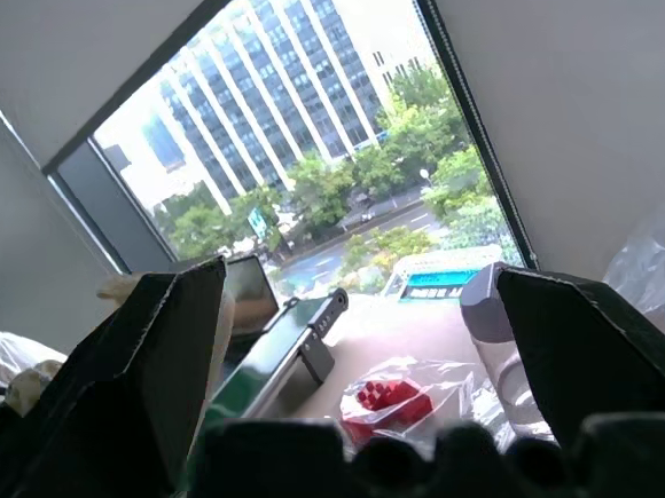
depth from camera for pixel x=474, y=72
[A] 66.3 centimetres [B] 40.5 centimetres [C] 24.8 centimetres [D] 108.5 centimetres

A

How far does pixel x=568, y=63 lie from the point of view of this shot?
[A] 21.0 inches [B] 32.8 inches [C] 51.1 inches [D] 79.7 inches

A

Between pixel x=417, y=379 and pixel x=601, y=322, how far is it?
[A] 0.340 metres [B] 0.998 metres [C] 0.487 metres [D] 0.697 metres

C

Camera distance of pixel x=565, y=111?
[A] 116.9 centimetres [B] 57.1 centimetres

B

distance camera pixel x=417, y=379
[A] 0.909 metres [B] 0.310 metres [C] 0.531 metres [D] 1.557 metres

C

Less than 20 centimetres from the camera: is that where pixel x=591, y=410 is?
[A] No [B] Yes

B

